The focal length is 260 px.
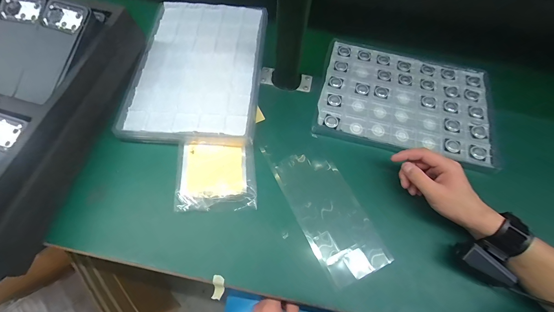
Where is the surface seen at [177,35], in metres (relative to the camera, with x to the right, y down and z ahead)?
(-0.197, -0.237, 0.510)

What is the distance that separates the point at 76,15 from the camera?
37.1 centimetres

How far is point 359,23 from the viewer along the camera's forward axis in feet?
3.841

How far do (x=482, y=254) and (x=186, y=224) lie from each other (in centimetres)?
41.4

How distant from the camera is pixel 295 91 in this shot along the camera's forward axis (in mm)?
491

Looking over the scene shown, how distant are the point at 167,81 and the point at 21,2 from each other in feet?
0.735

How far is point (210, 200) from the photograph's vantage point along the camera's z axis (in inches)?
15.37

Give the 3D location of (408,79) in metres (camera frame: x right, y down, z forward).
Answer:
(0.257, -0.150, 0.505)

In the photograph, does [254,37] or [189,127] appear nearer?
[189,127]

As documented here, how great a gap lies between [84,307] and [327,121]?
0.825 meters

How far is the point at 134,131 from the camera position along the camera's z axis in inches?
16.46

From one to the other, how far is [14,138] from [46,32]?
6.43 inches

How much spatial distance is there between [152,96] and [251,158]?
0.670ft

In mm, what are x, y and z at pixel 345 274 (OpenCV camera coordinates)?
(104, 179, 391)

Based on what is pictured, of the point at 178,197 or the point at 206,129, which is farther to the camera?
the point at 206,129

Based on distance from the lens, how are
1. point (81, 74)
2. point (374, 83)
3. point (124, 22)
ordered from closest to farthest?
point (81, 74) < point (124, 22) < point (374, 83)

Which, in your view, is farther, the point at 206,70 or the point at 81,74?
the point at 206,70

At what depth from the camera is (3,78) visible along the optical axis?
14.07 inches

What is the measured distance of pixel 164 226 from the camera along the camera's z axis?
38.6 cm

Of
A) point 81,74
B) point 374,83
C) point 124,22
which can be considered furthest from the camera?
point 374,83

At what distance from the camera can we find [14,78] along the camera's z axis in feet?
1.172

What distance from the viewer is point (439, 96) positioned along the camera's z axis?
488 mm

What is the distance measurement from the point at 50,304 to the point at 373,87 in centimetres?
95.7
